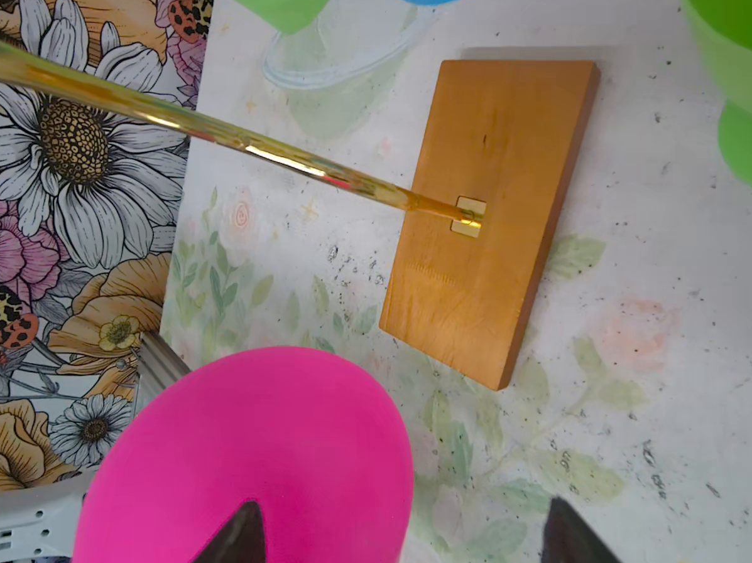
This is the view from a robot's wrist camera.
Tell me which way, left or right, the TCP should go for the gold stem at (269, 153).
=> For the gold stem at (269, 153), it's left.
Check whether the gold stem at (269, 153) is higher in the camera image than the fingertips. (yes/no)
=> Yes.
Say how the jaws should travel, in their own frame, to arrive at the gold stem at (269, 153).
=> The gripper should go 2.2 inches left, 2.0 inches up and 5.1 inches forward.
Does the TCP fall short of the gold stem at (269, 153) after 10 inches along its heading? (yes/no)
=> No.
